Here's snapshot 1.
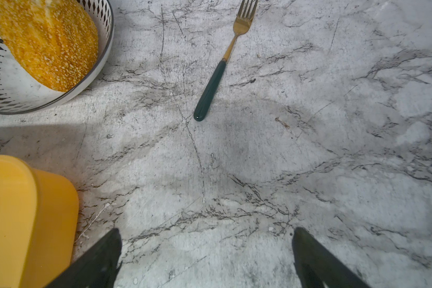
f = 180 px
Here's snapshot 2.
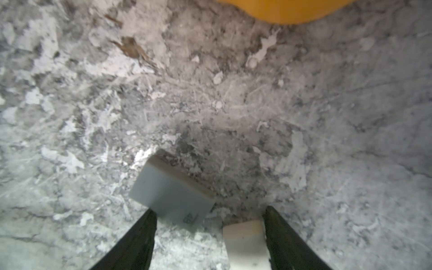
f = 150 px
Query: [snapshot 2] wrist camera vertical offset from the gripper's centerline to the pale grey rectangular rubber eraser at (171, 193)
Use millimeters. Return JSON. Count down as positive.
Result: {"down_mm": -21}
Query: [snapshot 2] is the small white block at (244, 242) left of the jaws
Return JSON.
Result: {"value": false}
